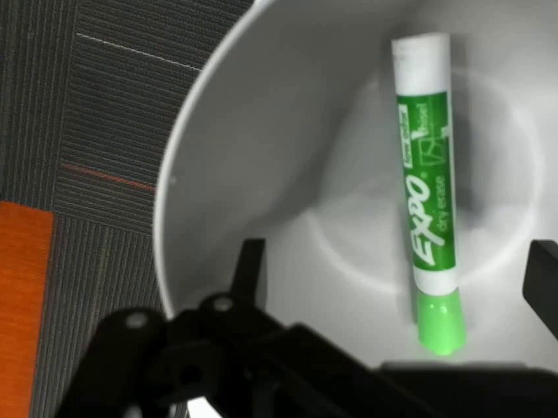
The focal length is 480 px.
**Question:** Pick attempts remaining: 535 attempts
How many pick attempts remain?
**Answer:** 535 attempts

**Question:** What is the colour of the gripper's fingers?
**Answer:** The gripper's fingers are black.

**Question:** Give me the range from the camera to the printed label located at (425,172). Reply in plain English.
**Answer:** In camera coordinates, the printed label located at (425,172) has a depth of 16.0 cm.

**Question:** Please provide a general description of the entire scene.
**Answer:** A green and white Expo dry-erase marker lies inside a round, pale container, with parts of a black gripper visible along the lower and right edges. Outside the container, a dark, striped floor covering and an orange area can be seen on the left.

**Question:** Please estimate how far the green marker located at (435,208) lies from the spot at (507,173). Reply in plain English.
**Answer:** distance from the green marker located at (435,208) to the spot at (507,173) is roughly 4.1 cm

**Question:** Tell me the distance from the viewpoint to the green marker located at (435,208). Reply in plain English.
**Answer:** In camera coordinates, the green marker located at (435,208) has a depth of 16.4 cm.

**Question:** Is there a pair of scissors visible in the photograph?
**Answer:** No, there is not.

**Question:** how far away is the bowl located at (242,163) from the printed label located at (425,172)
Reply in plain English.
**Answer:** The real-world distance between the printed label located at (425,172) and the bowl located at (242,163) is approximately 6.2 cm.

